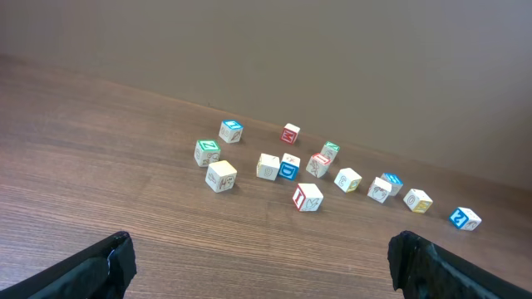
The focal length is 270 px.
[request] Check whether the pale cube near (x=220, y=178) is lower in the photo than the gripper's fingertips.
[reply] No
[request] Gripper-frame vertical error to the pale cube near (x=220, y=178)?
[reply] Down by 122 mm
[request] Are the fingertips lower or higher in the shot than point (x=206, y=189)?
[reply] Lower
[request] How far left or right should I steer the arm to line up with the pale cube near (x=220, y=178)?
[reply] Left by 62 mm
